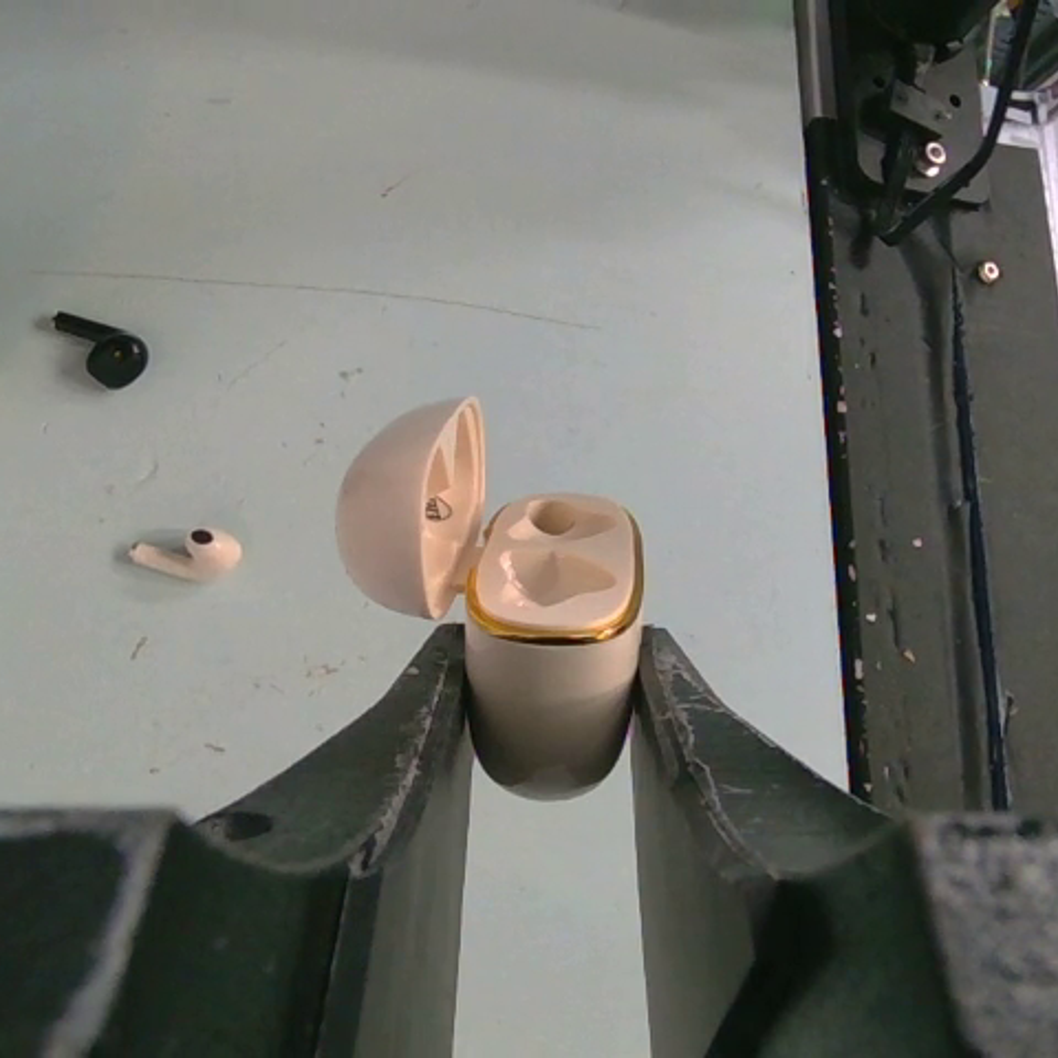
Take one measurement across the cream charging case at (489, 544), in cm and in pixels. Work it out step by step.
Physical span: about 5.1 cm
Endpoints: (400, 416), (623, 736)
Span in the image = sqrt((623 - 400)^2 + (736 - 416)^2) = 390 px
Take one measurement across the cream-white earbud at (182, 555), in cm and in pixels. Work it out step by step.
Physical span: about 3.3 cm
Endpoints: (128, 555), (241, 555)
Span in the image = 241 - 128 = 113 px
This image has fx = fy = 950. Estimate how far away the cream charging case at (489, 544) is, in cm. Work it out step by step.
Depth = focal length * physical span / span in the image = 950 * 5.1 / 390 = 12.4 cm
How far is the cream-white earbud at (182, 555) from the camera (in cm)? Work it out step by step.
Depth = focal length * physical span / span in the image = 950 * 3.3 / 113 = 27.7 cm
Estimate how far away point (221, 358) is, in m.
0.307
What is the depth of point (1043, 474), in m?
0.401
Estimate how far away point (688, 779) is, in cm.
9.0
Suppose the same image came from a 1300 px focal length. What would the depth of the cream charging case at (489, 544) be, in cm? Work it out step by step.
Depth = focal length * physical span / span in the image = 1300 * 5.1 / 390 = 17.0 cm
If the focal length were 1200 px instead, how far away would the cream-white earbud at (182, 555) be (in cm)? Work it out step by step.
Depth = focal length * physical span / span in the image = 1200 * 3.3 / 113 = 35.0 cm
